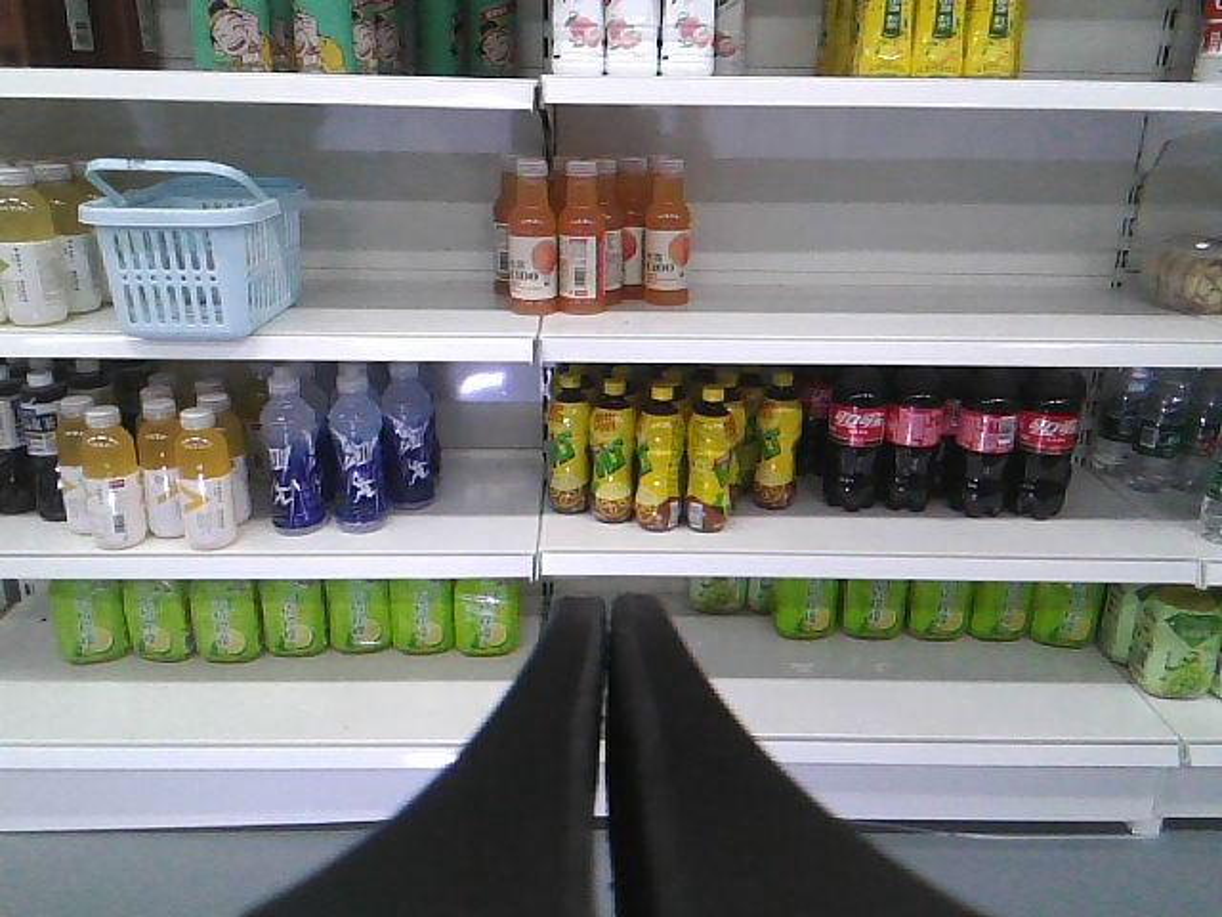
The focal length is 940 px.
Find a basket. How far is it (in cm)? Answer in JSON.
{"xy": [201, 247], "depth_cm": 106.6}
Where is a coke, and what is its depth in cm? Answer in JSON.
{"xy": [1051, 419], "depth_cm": 112.6}
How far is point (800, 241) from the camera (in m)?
1.468
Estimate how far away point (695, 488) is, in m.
1.121
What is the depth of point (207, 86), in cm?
104.0
